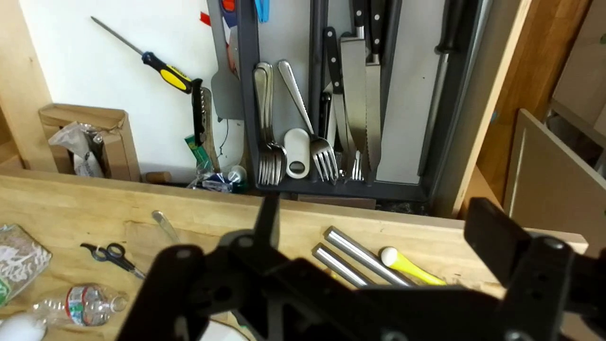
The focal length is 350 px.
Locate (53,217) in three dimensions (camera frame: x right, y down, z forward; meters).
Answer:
(-0.404, 0.073, 0.557)

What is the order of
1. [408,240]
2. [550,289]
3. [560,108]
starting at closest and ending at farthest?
[550,289] → [408,240] → [560,108]

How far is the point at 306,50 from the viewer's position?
0.563 m

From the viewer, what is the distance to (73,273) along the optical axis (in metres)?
0.613

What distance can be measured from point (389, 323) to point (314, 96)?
542 millimetres

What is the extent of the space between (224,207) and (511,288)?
0.454m

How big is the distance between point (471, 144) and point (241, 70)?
373 mm

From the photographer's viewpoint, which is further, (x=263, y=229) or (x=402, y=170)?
(x=402, y=170)

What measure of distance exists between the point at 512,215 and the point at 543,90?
0.447 metres

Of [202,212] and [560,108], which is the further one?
[560,108]

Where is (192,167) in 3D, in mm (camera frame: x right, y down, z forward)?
(-231, -9, 711)

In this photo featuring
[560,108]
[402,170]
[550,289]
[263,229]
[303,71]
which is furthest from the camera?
[560,108]

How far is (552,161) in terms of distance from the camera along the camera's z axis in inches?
40.81

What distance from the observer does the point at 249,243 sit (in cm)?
11.4

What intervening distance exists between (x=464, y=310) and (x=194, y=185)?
0.663 m

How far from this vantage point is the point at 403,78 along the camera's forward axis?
0.567m

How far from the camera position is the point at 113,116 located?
26.30 inches

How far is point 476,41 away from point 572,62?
0.861 m

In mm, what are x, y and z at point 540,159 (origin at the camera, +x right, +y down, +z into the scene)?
(744, -38, 1100)

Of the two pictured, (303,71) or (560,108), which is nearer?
(303,71)

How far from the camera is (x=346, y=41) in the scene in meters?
0.528

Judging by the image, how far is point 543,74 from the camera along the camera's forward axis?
1.164 m

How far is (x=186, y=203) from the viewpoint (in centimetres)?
51.2
